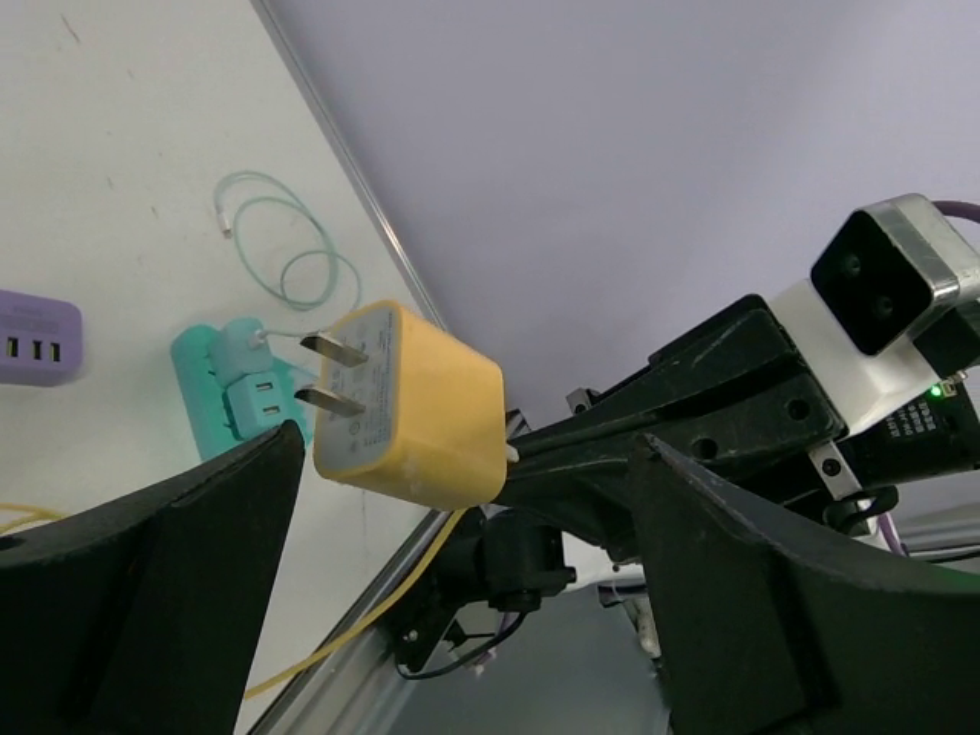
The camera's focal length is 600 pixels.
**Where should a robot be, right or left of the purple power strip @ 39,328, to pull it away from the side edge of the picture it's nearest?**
Right

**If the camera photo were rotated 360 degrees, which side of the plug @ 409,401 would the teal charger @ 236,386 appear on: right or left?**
Left

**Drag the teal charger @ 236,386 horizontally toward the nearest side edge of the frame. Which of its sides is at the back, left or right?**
Right

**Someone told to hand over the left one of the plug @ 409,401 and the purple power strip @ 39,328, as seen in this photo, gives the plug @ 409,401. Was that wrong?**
Yes

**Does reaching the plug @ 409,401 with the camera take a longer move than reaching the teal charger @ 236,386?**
No

